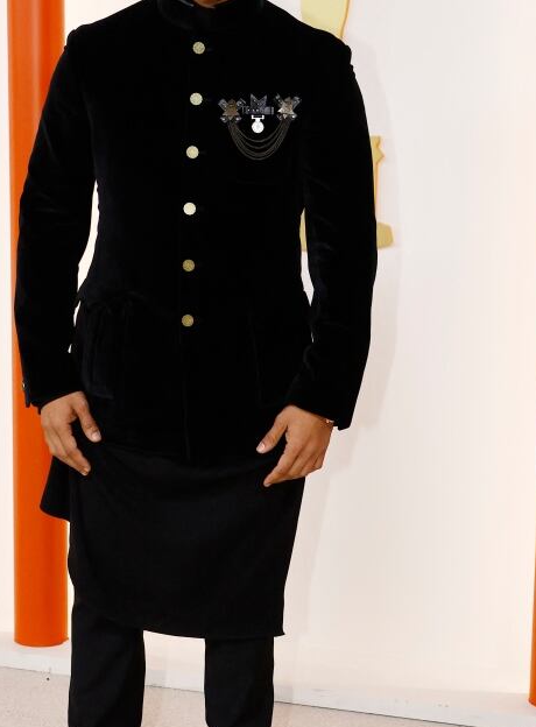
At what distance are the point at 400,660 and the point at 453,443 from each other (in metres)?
0.49

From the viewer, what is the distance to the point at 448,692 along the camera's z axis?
8.12ft

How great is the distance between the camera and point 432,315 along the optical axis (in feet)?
8.05

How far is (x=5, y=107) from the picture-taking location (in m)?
2.56

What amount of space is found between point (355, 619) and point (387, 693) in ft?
0.62

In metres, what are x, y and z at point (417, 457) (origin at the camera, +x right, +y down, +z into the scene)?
(0.32, 0.20, 2.51)

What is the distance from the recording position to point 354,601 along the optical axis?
258cm

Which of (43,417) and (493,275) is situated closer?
(43,417)

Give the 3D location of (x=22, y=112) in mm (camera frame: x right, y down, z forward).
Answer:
(-508, -521, 2410)

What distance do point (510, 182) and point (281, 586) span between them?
104 cm

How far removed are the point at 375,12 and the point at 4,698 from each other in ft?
5.24

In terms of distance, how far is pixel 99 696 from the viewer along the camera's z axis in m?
1.81

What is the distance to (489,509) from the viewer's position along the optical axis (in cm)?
251

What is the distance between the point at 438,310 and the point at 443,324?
3 cm

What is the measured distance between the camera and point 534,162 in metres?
2.38

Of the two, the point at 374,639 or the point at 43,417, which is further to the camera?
the point at 374,639

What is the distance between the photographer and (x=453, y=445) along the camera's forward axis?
2.49 metres

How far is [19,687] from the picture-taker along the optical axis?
2475mm

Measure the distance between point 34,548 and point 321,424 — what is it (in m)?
1.09

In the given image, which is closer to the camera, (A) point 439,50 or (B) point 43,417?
(B) point 43,417

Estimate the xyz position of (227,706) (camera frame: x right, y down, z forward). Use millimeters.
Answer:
(-61, 522, 1792)
